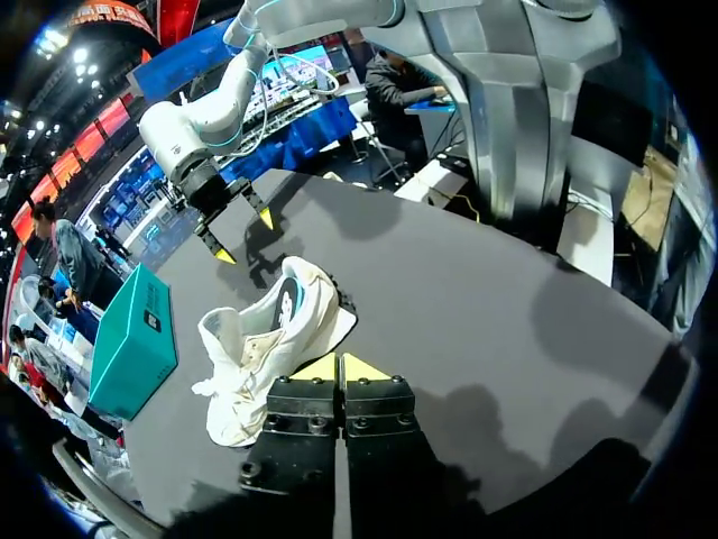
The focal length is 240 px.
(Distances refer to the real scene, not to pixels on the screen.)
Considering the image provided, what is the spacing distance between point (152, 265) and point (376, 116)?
442.5 cm

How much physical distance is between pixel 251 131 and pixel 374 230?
91.23 inches

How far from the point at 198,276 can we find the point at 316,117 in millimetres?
2402

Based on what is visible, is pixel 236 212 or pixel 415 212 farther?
pixel 236 212

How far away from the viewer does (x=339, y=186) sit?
60.5 centimetres

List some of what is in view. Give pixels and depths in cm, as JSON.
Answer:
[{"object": "shoe", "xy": [269, 347], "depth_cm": 23.7}]

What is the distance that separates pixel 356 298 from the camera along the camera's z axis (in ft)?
1.176

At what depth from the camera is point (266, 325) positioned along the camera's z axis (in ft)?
1.023

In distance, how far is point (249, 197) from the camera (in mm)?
379

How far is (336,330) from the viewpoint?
310 mm

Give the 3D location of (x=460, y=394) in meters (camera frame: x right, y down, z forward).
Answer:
(0.123, 0.141, 0.219)

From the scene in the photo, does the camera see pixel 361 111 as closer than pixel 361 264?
No

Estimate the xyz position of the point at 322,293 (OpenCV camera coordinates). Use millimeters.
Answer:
(-34, 30, 285)

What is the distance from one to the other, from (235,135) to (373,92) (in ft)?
3.432

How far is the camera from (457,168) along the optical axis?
839 millimetres

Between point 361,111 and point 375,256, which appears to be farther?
point 361,111

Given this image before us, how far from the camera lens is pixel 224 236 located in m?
0.680

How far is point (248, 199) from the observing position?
383mm
